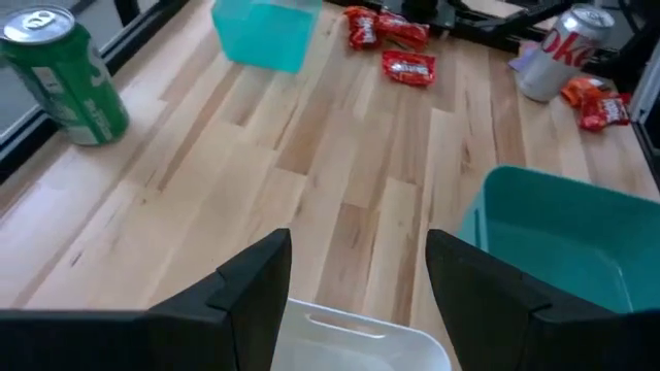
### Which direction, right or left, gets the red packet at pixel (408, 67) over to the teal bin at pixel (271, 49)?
Left.

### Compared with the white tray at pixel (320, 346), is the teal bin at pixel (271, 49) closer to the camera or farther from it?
Farther.

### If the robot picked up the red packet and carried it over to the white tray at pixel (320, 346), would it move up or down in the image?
Down.

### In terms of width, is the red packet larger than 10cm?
Nope.

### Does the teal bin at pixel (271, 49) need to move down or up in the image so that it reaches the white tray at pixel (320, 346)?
Down.

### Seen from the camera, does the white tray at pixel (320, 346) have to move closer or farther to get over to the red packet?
Farther.

